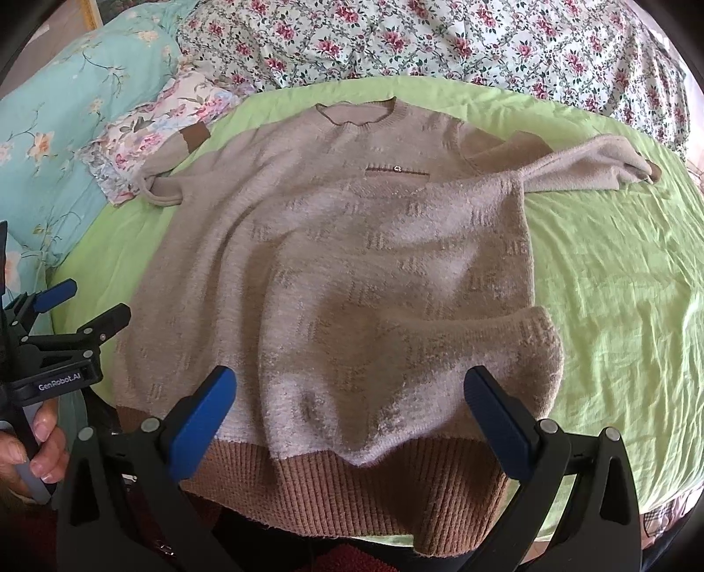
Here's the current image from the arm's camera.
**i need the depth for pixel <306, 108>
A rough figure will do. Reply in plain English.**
Around 18 inches.

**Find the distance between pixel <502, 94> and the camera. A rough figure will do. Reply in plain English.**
It's roughly 15 inches from the lens.

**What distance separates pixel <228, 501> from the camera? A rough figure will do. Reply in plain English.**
Pixel <228, 501> sits about 6 inches away.

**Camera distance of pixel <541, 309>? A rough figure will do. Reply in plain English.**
Around 5 inches.

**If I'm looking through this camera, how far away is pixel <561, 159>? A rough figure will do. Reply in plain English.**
9 inches from the camera.

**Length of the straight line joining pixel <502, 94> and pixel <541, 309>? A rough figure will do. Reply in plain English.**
Close to 21 inches.

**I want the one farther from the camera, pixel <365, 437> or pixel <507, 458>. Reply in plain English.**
pixel <365, 437>

